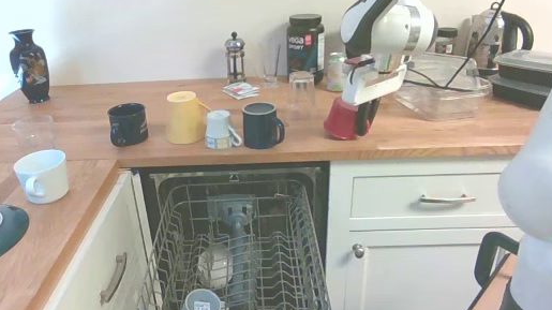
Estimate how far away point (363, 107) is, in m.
0.990
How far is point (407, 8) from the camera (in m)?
0.808
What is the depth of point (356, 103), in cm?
92.7
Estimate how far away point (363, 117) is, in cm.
100.1
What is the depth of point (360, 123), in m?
1.017
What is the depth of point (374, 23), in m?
0.766
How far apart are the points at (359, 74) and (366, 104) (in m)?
0.103
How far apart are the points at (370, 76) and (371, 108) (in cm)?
10.5
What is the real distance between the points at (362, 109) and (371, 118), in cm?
3.9
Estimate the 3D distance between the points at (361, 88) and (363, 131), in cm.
14.3
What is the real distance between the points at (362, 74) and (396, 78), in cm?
15.0
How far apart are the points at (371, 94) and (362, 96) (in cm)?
3.6
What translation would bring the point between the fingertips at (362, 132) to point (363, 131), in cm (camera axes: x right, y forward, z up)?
-0.4, -1.9, 0.3
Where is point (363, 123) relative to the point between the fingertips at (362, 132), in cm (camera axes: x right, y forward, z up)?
-0.7, -2.8, 2.1
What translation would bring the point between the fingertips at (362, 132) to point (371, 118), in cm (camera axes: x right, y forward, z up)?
1.3, -2.2, 3.4
